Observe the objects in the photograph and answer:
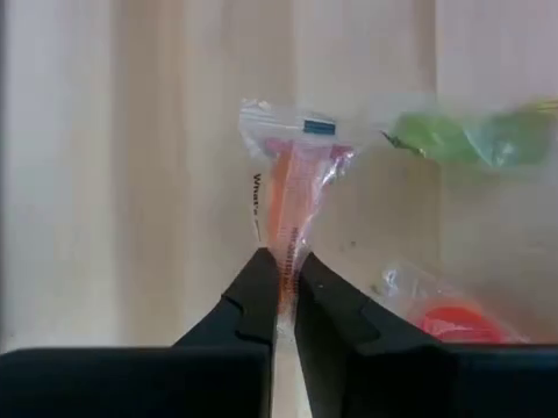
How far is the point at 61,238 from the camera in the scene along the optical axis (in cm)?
15.7

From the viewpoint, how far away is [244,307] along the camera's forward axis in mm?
70

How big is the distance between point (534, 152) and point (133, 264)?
0.14 metres

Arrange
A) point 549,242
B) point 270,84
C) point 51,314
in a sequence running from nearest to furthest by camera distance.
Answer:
point 549,242 < point 270,84 < point 51,314

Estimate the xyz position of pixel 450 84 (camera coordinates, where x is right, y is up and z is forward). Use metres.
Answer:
(0.054, 0.040, 0.122)

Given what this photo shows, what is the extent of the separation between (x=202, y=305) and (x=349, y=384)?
87 millimetres

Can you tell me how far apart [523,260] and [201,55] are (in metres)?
0.13

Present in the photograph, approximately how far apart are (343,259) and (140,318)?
3.27 inches

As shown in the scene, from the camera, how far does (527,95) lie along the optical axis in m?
0.12

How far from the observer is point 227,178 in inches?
5.49

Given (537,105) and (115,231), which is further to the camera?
(115,231)

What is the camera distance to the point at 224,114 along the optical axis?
140 millimetres

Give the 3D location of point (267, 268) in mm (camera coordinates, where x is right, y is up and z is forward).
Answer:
(-3, -14, 91)

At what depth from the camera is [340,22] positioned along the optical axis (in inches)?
5.16

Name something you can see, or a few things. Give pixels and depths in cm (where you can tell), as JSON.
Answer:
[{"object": "green candy", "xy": [479, 132], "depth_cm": 12.0}, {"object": "clear-wrapped orange-pink candy", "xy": [291, 174]}]

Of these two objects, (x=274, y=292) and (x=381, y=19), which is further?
(x=381, y=19)

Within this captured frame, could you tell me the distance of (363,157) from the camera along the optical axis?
0.420 ft

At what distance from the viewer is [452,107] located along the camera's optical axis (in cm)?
12.2
